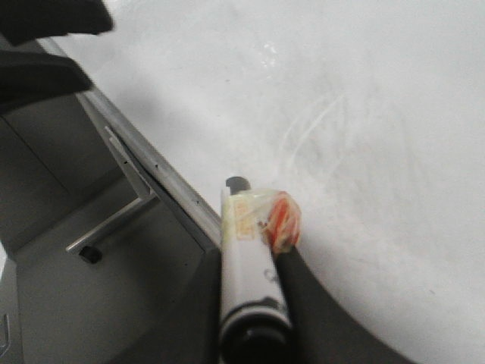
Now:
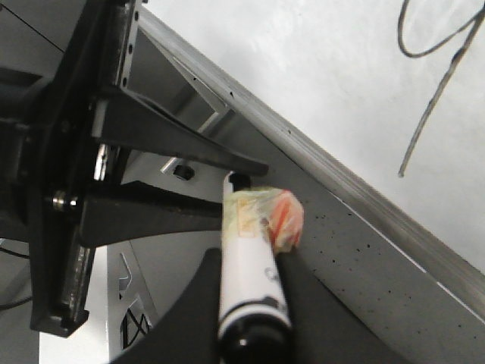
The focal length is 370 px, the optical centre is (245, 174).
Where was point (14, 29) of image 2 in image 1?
out of view
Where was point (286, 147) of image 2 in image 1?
[193, 214]
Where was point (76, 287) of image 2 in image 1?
moved
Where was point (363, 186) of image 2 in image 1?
hidden
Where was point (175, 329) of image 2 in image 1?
on the gripper
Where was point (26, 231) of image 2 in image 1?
moved
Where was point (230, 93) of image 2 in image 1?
[156, 166]
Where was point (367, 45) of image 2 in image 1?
[259, 143]
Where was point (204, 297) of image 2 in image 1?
on the gripper
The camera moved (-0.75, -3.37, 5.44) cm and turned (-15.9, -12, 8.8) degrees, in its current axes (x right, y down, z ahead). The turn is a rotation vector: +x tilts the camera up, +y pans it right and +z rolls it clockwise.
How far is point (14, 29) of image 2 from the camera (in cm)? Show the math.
Match in image 1: out of view, so can't triangulate
Estimated depth ≈ 82.7 cm
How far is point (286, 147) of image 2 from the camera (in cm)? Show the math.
Match in image 1: (193, 214)
Lens distortion: small
Without the rotation = (193, 214) rotated by (15.9, 12, -8.8) degrees = (270, 112)
Shift in y = 112 - 147 = -35 px
Pixels from centre = 112 - 174 = -62 px
Depth = (focal length · move down - pixels from centre · move ahead) / shift = (370 · (-3.37) - (-62) · 5.44) / (-35) = (-1246.9 - (-337.28)) / (-35) = -909.62 / (-35) = 26.0 cm
